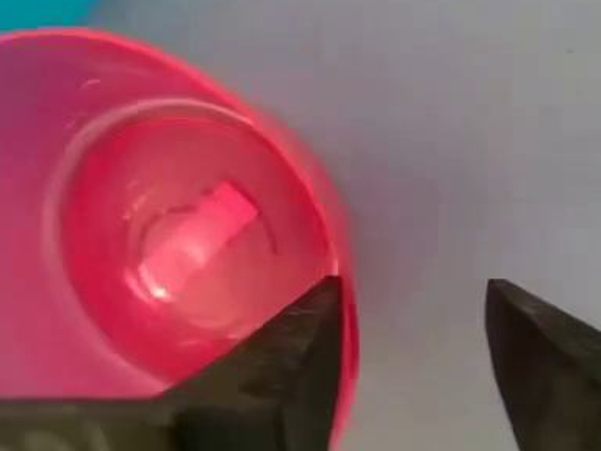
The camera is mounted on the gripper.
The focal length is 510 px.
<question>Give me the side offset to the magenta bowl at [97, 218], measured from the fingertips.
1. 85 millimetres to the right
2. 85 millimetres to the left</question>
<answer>2. 85 millimetres to the left</answer>
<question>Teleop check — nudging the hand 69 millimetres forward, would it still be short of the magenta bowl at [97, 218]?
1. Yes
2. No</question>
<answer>2. No</answer>
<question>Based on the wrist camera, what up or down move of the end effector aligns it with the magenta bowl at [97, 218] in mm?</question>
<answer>6 millimetres up</answer>
